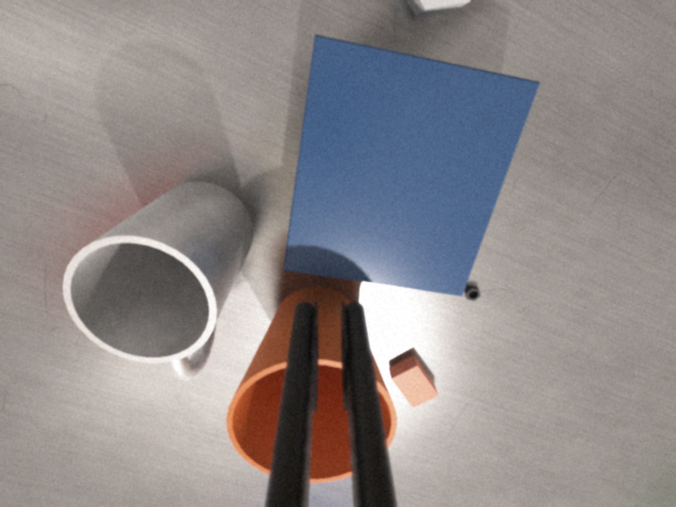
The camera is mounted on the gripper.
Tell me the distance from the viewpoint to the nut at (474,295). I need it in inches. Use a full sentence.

In this image, the depth of the nut at (474,295) is roughly 10.9 inches.

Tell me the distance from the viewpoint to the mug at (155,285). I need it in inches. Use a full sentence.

In this image, the depth of the mug at (155,285) is roughly 8.8 inches.

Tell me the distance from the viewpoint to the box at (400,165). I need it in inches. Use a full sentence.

In this image, the depth of the box at (400,165) is roughly 7.5 inches.

